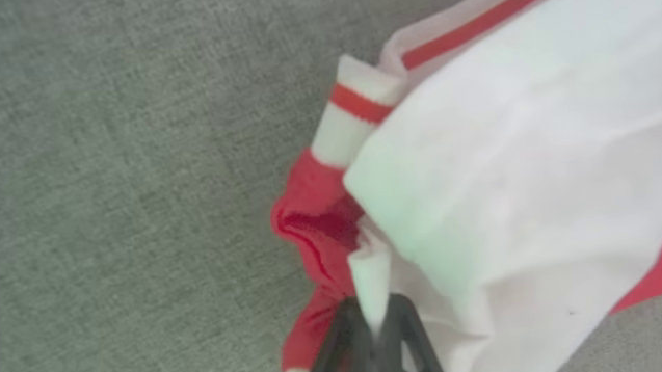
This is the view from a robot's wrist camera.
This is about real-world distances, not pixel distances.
Input: How much distance lies between the spot at x=206, y=327 and the spot at x=227, y=26, point to point? Tell me briefly.
Output: About 64 mm.
Input: How much distance lies between the spot at x=90, y=159 and the spot at x=472, y=134, point to point? Tell me briefly.
Output: About 72 mm.
Input: How much distance lies between the spot at x=493, y=81 and the spot at x=337, y=145, point to point? Tell me briefly.
Output: About 31 mm.
